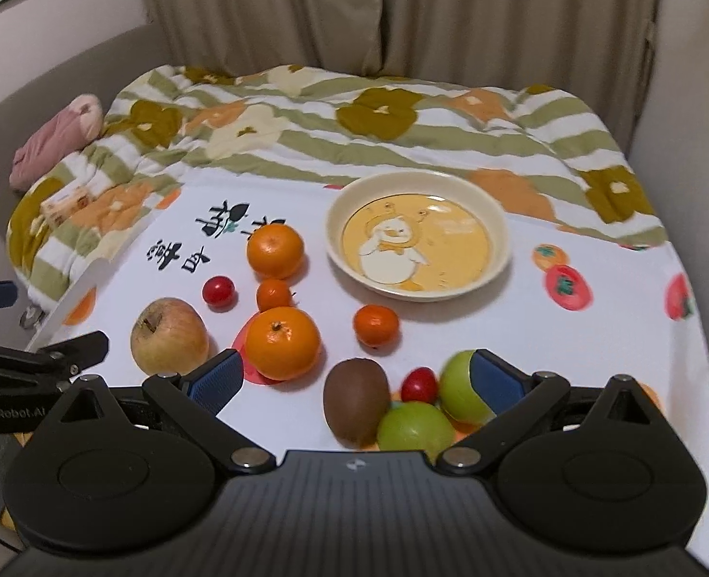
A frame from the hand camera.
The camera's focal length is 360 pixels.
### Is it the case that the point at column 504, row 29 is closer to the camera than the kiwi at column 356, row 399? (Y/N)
N

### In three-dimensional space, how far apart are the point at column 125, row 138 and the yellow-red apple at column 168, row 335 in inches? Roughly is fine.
40 inches

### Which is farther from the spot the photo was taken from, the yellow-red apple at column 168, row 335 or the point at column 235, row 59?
the point at column 235, row 59

